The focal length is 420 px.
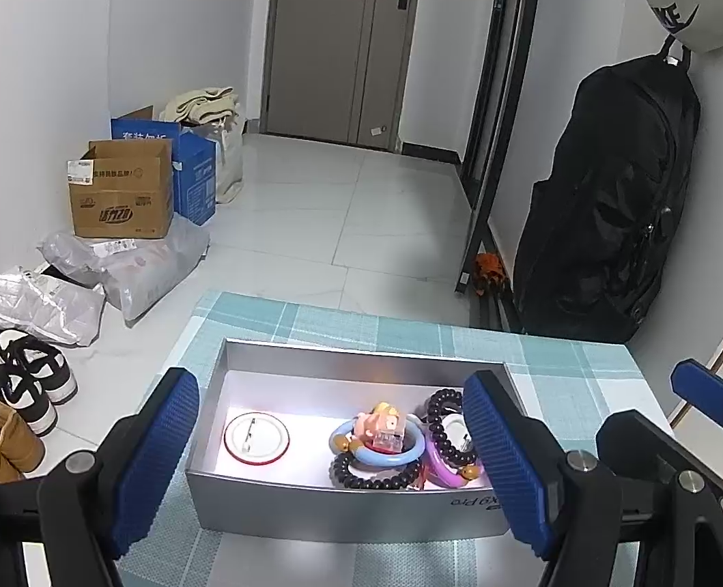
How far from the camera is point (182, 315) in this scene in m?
0.959

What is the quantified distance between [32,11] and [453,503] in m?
1.123

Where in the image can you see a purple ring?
(442, 471)

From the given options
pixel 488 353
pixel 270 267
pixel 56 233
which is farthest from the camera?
pixel 270 267

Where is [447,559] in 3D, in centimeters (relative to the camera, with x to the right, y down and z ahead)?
(5.2, 15.2, 20.3)

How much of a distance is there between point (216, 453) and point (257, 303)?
0.170m

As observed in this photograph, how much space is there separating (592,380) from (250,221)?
1270 millimetres

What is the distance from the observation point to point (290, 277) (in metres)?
1.178

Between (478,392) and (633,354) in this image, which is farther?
(633,354)

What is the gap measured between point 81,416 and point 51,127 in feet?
2.320

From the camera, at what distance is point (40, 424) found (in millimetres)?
575

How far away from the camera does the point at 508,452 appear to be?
0.083 meters

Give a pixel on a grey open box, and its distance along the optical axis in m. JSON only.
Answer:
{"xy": [330, 512], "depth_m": 0.180}

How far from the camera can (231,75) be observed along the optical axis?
1.927 meters

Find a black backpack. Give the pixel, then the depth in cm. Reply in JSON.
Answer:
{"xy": [610, 208], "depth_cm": 45.5}

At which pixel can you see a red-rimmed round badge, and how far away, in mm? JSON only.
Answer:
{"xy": [256, 438], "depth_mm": 251}

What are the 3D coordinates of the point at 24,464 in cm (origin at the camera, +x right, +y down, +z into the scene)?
(-56.7, 30.8, 50.3)

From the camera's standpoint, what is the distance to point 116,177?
867mm

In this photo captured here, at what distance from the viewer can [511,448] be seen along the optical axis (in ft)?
0.269

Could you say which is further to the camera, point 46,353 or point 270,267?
point 270,267

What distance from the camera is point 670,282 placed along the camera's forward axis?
0.480m
